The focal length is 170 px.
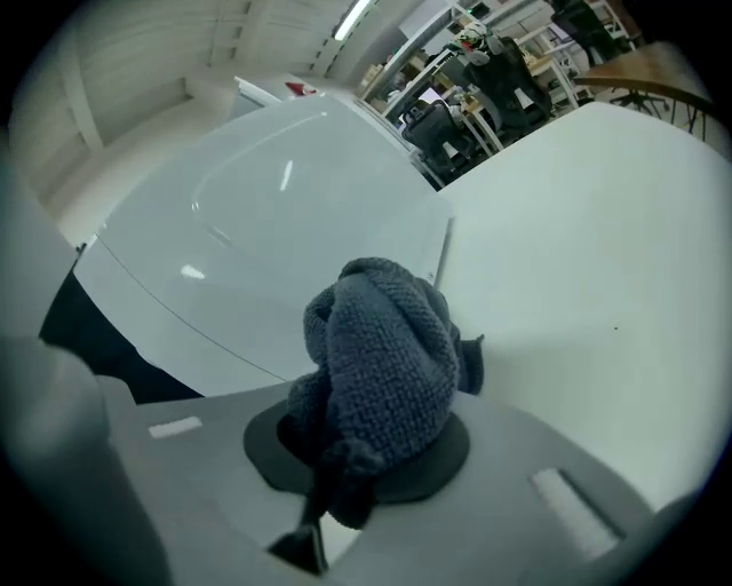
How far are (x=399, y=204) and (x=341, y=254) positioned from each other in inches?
3.82

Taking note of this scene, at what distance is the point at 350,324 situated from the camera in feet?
0.199

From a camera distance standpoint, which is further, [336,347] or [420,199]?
[420,199]

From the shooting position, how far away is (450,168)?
1.357 m

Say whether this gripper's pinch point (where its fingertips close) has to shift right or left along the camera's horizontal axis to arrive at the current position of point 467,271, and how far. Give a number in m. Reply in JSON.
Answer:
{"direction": "right", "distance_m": 0.115}

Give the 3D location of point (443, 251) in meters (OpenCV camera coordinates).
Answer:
(0.104, -0.052, 0.217)

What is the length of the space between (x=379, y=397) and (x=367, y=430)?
0.038 ft

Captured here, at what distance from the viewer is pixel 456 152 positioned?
1254mm

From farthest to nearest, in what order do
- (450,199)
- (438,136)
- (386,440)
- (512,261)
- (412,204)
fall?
(438,136)
(450,199)
(412,204)
(512,261)
(386,440)

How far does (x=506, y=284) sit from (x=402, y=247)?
0.106m

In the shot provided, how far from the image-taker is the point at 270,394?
6.8cm

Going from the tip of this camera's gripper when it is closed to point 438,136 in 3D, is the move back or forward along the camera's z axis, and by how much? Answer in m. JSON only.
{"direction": "forward", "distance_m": 1.080}

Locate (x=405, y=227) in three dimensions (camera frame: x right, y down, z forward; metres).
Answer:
(0.045, -0.070, 0.186)

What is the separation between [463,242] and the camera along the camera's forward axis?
0.195 m

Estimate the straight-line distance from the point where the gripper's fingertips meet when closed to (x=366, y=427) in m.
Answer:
0.062

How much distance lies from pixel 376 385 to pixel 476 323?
117 millimetres

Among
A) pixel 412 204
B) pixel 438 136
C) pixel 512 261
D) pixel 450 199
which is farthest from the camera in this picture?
pixel 438 136

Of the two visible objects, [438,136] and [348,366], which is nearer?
[348,366]

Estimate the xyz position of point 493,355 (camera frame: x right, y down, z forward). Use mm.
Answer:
(90, 46, 101)

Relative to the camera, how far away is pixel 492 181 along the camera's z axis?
210 mm

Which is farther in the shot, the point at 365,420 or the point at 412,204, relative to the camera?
the point at 412,204

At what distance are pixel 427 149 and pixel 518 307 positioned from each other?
185.9 cm

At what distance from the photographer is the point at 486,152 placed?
1349 millimetres

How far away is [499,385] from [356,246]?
15.6cm

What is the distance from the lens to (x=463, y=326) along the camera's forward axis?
0.447 ft

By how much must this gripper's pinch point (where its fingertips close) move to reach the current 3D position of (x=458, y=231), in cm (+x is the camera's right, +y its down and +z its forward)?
(13.5, -13.3, 11.0)

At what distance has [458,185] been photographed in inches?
11.51
